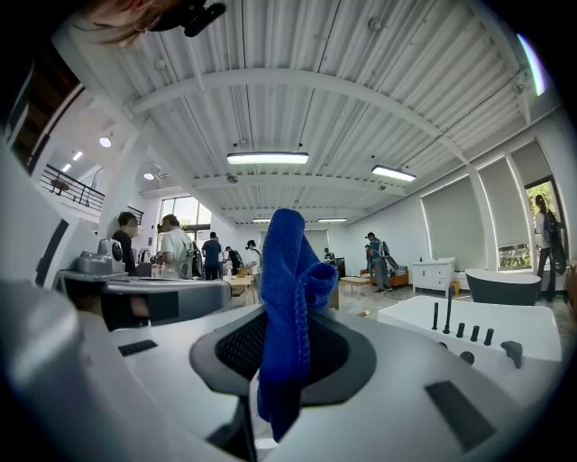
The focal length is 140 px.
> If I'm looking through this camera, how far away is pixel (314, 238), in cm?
The camera is 512.2cm from pixel (314, 238).
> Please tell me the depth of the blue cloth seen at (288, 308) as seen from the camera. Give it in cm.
I'd say 8.0cm.
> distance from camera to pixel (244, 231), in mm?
Somewhere near 4892mm.
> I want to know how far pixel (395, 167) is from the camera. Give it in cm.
It's roughly 223.0cm from the lens.
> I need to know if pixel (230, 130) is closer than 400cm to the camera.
Yes
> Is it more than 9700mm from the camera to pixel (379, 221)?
No
